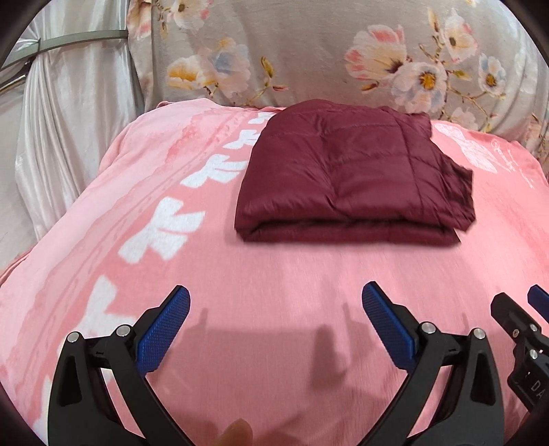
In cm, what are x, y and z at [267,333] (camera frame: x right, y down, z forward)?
(-0.5, 7.6, 13.1)

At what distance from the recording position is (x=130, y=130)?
47.1 centimetres

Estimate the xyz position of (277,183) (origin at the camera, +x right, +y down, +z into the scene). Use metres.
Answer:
(0.002, -0.034, 0.178)

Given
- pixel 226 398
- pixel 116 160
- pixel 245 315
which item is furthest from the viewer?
pixel 116 160

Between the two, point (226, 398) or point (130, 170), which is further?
point (130, 170)

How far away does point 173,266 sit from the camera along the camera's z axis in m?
0.18

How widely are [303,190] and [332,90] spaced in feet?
1.65

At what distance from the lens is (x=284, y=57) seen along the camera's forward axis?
0.45 m

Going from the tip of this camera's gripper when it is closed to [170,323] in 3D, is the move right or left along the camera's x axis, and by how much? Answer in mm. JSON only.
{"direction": "left", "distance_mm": 49}

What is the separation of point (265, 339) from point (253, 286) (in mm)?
46

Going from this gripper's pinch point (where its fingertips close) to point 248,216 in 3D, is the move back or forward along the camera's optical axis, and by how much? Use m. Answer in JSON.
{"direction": "forward", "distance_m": 0.050}

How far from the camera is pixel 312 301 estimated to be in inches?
5.82

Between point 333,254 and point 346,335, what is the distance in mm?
76

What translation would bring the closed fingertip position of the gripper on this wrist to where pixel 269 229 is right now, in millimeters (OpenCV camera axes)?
(-4, -29, 57)

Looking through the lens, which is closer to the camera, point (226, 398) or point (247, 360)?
point (226, 398)

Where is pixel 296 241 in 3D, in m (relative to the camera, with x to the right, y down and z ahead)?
(0.020, 0.017, 0.192)

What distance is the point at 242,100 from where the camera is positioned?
0.60 meters

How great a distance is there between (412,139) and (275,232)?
17.8cm

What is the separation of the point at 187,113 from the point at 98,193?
1.033ft

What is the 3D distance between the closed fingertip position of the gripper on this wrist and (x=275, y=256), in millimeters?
56

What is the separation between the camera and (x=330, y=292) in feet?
0.49

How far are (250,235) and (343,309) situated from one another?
0.10 m

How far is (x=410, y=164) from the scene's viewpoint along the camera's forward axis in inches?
6.32

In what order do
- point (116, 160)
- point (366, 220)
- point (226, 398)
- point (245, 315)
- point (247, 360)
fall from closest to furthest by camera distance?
point (226, 398) < point (247, 360) < point (245, 315) < point (366, 220) < point (116, 160)

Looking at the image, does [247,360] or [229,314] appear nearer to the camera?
[247,360]

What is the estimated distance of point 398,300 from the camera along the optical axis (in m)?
0.14

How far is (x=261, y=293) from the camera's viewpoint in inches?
6.21
